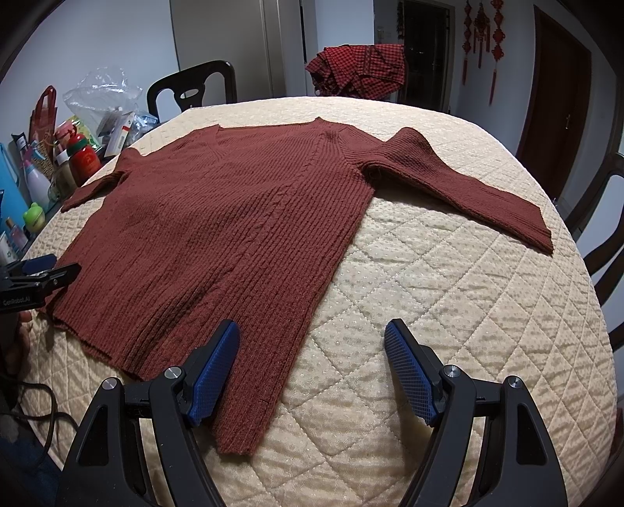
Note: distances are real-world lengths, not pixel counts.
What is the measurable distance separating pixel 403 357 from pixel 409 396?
17 millimetres

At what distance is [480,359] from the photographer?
3.73 inches

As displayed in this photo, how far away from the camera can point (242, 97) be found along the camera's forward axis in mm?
984

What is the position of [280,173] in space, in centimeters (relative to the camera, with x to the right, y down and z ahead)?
(-2.7, -8.0, 20.7)

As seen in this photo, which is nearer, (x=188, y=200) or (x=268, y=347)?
(x=268, y=347)

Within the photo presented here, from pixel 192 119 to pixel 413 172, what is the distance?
1.769ft

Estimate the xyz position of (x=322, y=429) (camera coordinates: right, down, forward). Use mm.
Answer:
(5, 70, 83)

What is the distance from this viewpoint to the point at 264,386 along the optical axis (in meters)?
0.094

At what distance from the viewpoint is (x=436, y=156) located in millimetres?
209

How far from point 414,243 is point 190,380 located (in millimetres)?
150

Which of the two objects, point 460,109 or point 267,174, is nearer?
point 267,174

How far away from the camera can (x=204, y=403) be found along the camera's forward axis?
0.067m

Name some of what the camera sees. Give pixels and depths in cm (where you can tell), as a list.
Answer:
- cream quilted table cover (449, 312): 11.6 cm
- cable (54, 406)
- rust-brown ribbed sweater (234, 234): 15.4 cm

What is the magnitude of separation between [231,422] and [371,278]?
0.106m

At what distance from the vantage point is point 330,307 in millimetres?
125

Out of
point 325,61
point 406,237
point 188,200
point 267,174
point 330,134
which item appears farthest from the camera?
point 325,61

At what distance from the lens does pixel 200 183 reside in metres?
0.206

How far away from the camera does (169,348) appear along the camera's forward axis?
0.104 m
